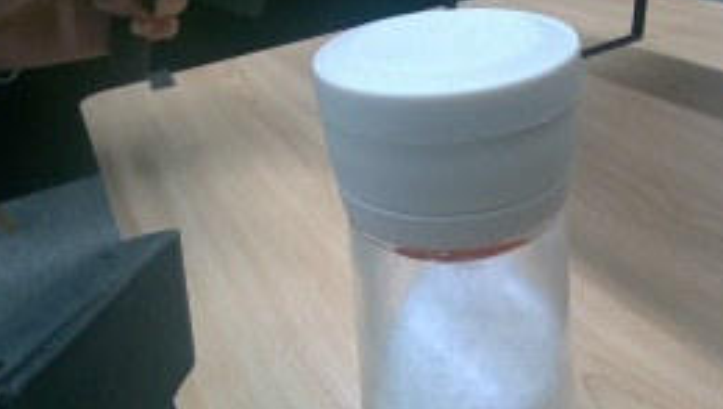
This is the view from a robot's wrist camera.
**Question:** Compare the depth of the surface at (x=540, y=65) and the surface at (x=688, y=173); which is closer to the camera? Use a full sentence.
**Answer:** Of the surface at (x=540, y=65) and the surface at (x=688, y=173), nearest the camera position is the surface at (x=540, y=65).

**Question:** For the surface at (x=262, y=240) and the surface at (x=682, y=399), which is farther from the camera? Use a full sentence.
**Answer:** Between the surface at (x=262, y=240) and the surface at (x=682, y=399), the more distant from the lens is the surface at (x=262, y=240).

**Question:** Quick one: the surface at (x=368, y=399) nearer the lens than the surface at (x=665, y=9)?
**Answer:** yes

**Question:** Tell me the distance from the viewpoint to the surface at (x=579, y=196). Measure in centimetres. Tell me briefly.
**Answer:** The depth at the surface at (x=579, y=196) is 32.1cm.

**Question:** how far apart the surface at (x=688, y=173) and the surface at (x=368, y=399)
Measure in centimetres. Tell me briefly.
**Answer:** The surface at (x=688, y=173) and the surface at (x=368, y=399) are 24.7cm apart.

